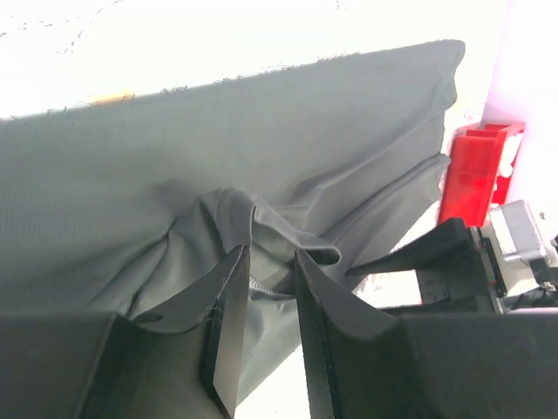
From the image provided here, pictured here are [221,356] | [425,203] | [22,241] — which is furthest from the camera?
[425,203]

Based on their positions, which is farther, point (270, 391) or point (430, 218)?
point (430, 218)

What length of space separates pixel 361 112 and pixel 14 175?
268 millimetres

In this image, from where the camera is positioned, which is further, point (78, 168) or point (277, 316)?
point (277, 316)

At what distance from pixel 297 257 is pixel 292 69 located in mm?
146

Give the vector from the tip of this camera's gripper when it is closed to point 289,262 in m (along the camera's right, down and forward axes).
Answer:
(0.012, 0.014, 0.069)

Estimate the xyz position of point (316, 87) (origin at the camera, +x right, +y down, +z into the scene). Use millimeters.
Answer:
(33, -91, 249)

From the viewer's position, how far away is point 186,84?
0.17 metres

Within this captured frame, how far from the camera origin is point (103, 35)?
0.13m

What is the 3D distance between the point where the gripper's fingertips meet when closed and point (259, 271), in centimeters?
6.0

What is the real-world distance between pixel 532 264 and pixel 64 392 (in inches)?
10.95

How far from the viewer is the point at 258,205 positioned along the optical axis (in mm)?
173

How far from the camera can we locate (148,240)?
169 millimetres

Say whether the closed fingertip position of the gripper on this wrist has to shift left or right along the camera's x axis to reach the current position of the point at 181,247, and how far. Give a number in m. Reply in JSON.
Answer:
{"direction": "left", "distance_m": 0.046}

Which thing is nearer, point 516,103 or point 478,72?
point 478,72

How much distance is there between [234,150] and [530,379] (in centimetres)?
18.4

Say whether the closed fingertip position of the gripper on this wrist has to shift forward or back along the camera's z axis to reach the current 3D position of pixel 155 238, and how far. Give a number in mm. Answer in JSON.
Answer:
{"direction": "forward", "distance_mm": 23}

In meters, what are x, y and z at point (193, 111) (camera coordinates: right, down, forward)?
(-0.040, -0.051, 0.173)

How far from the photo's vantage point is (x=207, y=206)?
0.584 ft

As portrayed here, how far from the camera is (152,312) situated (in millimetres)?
77

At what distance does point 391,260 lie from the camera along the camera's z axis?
0.34 metres

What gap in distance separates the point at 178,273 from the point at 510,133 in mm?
667

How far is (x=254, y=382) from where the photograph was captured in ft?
0.89

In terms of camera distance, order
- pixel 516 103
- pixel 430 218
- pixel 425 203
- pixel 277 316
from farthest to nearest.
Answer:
pixel 516 103
pixel 430 218
pixel 425 203
pixel 277 316

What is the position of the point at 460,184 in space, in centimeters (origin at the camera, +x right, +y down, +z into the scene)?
(33.6, -5.0, 60.5)

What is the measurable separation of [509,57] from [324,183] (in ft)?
2.33

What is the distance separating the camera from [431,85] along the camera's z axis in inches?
17.20
